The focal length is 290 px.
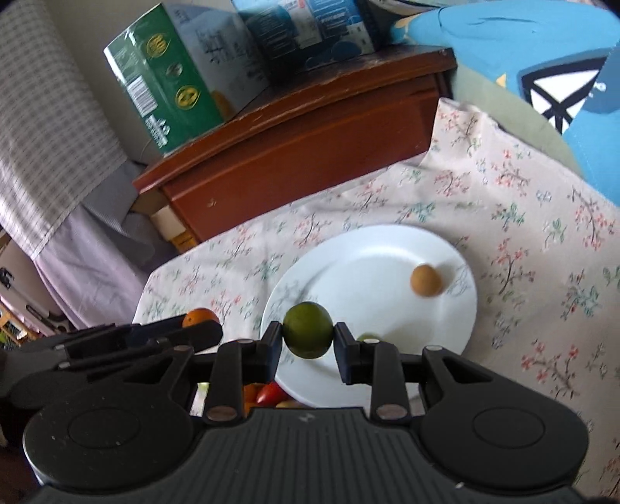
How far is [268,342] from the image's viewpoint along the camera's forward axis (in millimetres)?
109

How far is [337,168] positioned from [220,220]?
7.86 inches

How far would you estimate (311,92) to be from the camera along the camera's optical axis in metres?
0.31

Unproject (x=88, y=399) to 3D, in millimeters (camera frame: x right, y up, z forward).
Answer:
(-54, -34, 50)

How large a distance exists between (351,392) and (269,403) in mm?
71

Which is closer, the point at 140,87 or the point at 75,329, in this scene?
the point at 140,87

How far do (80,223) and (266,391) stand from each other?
1.790ft

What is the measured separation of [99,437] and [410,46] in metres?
0.53

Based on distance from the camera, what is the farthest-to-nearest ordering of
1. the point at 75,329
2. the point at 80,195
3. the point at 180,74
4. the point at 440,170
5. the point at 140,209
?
the point at 75,329 > the point at 140,209 > the point at 80,195 > the point at 440,170 > the point at 180,74

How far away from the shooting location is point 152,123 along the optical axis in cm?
32.3

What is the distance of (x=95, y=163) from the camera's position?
495 mm

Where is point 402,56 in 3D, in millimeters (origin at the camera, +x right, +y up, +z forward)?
(121, 258, 283)

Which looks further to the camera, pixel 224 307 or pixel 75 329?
pixel 75 329

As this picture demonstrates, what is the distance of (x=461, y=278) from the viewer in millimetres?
228

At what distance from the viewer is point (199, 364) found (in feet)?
0.28

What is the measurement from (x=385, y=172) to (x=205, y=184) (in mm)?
264

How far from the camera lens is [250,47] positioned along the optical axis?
1.524 ft

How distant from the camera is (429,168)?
0.37 meters

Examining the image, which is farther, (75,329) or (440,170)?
(75,329)

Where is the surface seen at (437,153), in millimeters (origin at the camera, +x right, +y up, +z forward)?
(186, 152, 359)

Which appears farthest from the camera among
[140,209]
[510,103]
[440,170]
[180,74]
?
[140,209]

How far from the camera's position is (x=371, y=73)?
0.29 meters

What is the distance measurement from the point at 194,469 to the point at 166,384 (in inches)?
1.22
